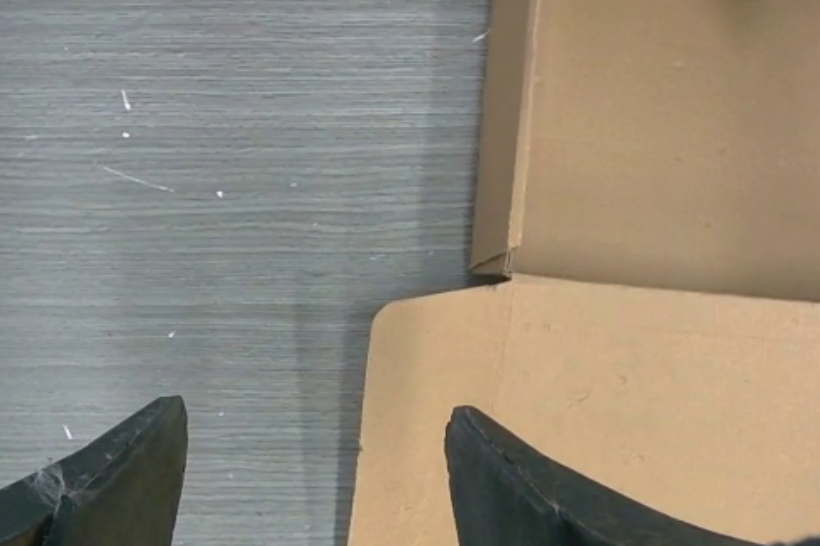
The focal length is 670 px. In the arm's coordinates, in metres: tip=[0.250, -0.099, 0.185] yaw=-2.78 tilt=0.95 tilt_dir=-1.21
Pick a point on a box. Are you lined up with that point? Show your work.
Box: at (666, 343)
Going straight down, the gripper lands at: (311, 393)
Gap right in the image ≈ 0.146 m
Gap up in the image ≈ 0.023 m
Image right, in the arm's axes = (cos(yaw), sin(yaw)) = (cos(-2.78), sin(-2.78)) = (-0.935, -0.354)
Image up, in the arm's axes = (-sin(yaw), cos(yaw)) = (0.354, -0.935)
Move = gap right * image right + gap up * image up = 0.146 * (-0.935, -0.354) + 0.023 * (0.354, -0.935) = (-0.128, -0.073) m
New position = tip + move = (0.250, -0.099) + (-0.128, -0.073) = (0.122, -0.172) m
Distance to move = sqrt((-0.128)^2 + (-0.073)^2) = 0.147 m
Lined up (within 0.02 m)? 0.147 >= 0.02, so no
